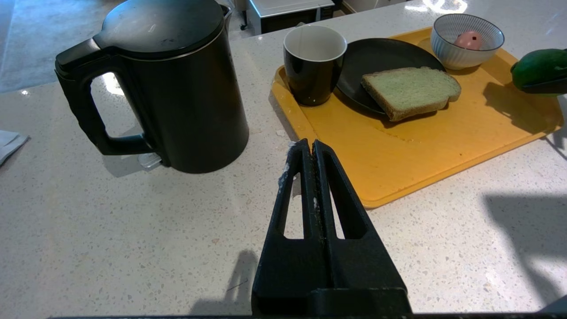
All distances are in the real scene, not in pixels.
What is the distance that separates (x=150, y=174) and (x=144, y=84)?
0.157m

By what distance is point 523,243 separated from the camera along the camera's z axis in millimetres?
349

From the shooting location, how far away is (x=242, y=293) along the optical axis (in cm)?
31.4

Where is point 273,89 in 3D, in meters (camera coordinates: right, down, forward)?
(-0.017, -0.117, 0.455)

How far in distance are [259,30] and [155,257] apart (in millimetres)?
1714

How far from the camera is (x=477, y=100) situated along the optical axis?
1.595 ft

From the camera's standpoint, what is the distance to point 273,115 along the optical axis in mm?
464

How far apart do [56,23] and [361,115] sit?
100.37 inches

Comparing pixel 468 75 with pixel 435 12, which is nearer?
pixel 468 75

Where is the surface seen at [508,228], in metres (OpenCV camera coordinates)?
(0.282, 0.082, 0.360)

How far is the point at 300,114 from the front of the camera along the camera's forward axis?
0.426 meters

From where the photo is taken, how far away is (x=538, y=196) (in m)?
0.386

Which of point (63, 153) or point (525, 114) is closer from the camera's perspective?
point (63, 153)

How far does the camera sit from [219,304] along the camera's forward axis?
30.6cm

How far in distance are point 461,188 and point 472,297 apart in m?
0.142

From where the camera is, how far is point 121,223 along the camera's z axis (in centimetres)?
35.6

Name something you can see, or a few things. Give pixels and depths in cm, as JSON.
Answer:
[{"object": "black plate", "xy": [377, 57], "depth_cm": 53.3}, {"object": "black kettle", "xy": [177, 89], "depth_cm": 28.6}, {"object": "lime", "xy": [538, 71], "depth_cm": 41.8}, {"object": "yellow tray", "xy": [425, 155], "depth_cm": 42.2}, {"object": "mug", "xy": [314, 62], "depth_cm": 38.6}, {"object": "speckled countertop", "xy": [133, 230], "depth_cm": 35.1}]

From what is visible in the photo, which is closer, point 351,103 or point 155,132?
point 155,132
